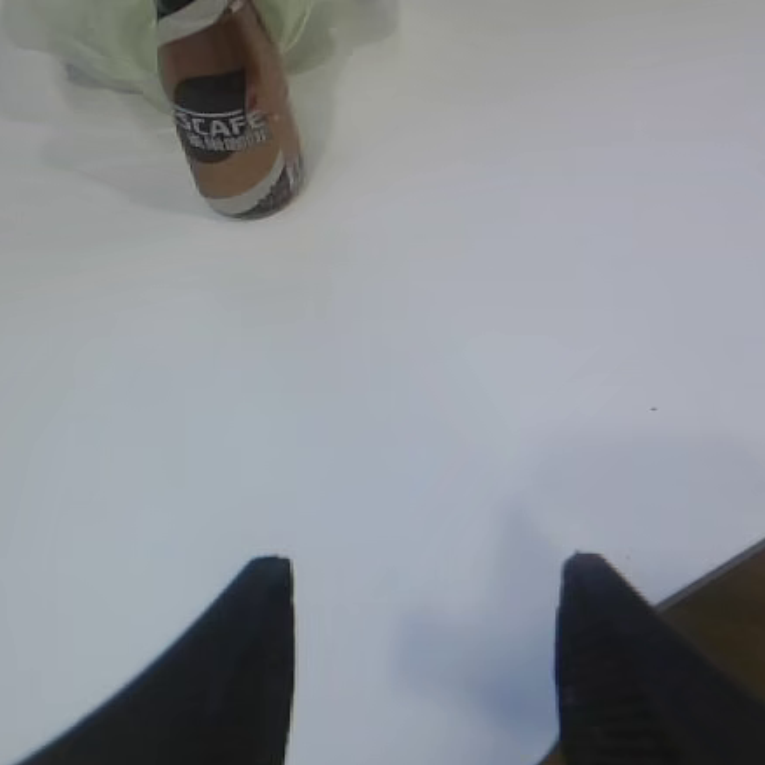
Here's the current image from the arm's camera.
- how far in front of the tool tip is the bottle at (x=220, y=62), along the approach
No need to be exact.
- 31 cm from the fingertips.
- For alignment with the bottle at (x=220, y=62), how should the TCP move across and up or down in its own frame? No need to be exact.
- Move 9 cm left and 7 cm up.
